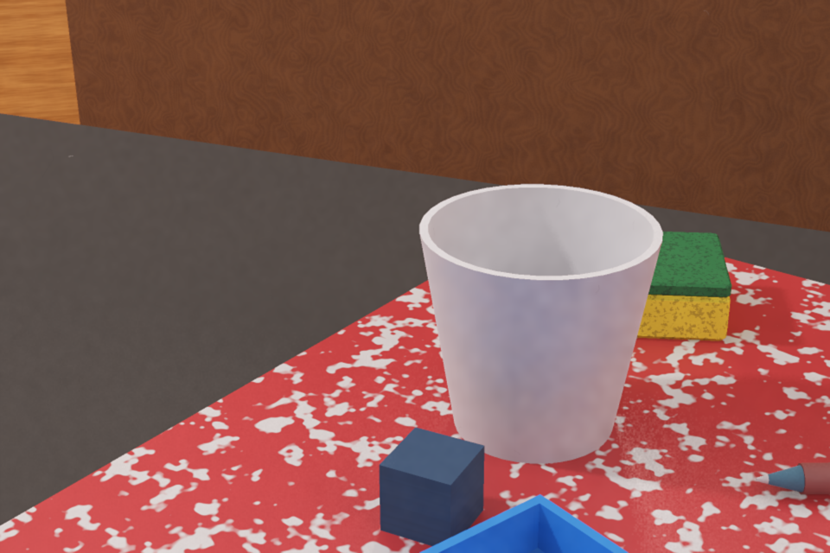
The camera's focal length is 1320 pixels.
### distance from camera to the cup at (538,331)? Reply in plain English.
The depth of the cup at (538,331) is 45.1 cm.

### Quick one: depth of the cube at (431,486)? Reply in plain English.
The camera sees the cube at (431,486) at a depth of 43.1 cm.

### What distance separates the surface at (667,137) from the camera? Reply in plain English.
The surface at (667,137) lies at roughly 93.1 cm from the camera.

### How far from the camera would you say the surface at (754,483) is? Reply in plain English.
The range from the camera to the surface at (754,483) is 47.3 cm.

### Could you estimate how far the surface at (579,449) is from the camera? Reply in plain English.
Measured from the camera, the surface at (579,449) is 48.7 cm away.

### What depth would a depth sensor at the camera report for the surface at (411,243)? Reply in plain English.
The surface at (411,243) appears at a camera distance of 66.9 cm.

